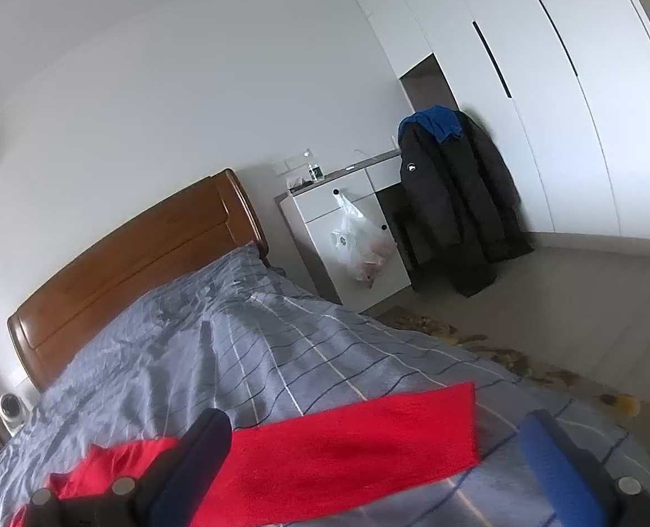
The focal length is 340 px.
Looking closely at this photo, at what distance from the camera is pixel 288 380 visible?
0.343 meters

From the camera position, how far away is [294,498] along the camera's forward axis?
0.186m

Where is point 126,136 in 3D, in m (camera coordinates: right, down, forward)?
(-1.260, -0.833, 1.795)

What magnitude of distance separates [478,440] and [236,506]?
0.584 ft

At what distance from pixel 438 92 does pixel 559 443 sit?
7.892 feet

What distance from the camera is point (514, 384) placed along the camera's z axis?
212 mm

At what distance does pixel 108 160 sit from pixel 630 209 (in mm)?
2816

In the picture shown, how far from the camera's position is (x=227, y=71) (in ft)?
6.387

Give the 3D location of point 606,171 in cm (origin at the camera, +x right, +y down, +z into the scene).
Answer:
(123.1, -48.0, 112.5)

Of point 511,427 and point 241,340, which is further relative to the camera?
point 241,340

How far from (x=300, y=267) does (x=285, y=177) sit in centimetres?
57.1

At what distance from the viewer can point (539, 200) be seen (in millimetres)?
1588

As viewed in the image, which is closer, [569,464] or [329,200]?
[569,464]

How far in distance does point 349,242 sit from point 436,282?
600 millimetres

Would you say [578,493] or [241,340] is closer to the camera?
[578,493]

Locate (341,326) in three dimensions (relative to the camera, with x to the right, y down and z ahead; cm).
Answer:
(2.0, 7.9, 42.1)

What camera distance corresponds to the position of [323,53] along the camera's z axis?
6.901 ft

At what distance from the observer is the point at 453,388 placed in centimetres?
20.1

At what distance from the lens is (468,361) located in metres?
0.264

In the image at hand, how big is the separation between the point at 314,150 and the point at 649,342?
6.699ft

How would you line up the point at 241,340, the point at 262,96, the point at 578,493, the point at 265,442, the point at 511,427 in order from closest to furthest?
the point at 578,493
the point at 511,427
the point at 265,442
the point at 241,340
the point at 262,96

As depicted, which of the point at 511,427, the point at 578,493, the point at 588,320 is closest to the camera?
the point at 578,493

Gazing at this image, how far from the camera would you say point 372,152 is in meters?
2.237
